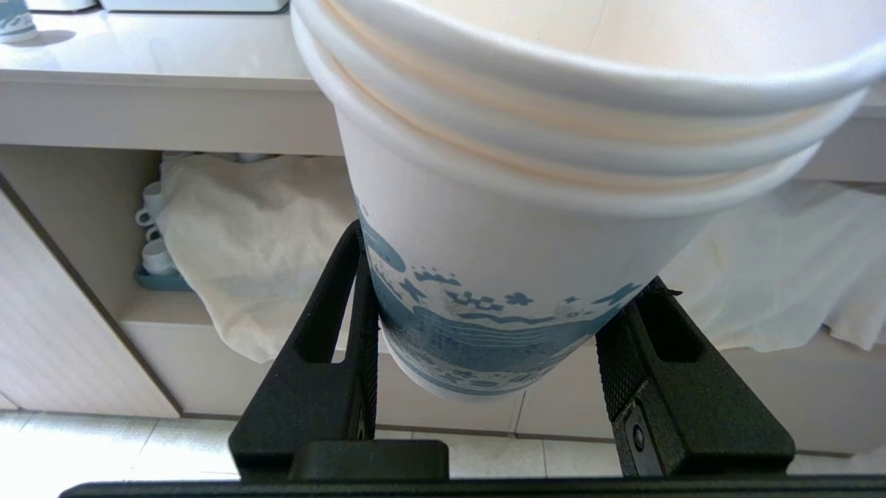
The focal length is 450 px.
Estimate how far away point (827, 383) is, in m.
0.881
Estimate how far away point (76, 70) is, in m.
0.523
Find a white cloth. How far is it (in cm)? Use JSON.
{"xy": [257, 216], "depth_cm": 83.0}
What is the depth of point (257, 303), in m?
0.869
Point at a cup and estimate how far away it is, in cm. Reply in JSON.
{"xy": [152, 194], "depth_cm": 88.2}
